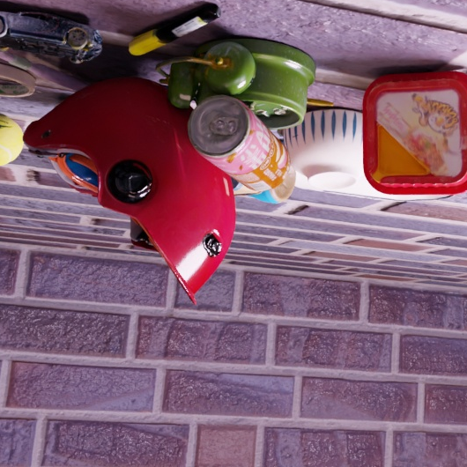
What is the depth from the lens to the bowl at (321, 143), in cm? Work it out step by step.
Edge pixels: (321, 107), (321, 190)
Physical size across the view ≈ 9.6 cm
Apparent size = 190 − 107 = 83 px
Focal length ≈ 810 px
Depth = focal length × physical size / apparent size = 810 × 9.6 / 83 = 93.7 cm
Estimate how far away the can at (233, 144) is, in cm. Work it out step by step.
Edge pixels: (198, 104), (280, 185)
Physical size across the view ≈ 10.6 cm
Apparent size = √((280 − 198)² + (185 − 104)²) = 115 px
Depth = focal length × physical size / apparent size = 810 × 10.6 / 115 = 74.7 cm
